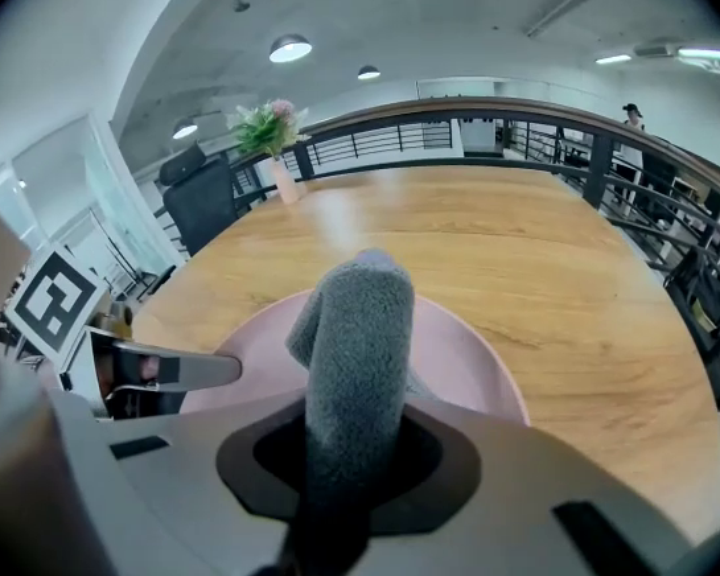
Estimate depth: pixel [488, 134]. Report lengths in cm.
~390.8 cm
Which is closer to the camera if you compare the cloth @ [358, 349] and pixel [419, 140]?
The cloth @ [358, 349]
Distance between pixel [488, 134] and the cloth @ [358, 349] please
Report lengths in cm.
~649.1 cm
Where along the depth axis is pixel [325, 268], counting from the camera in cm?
~27.8 cm
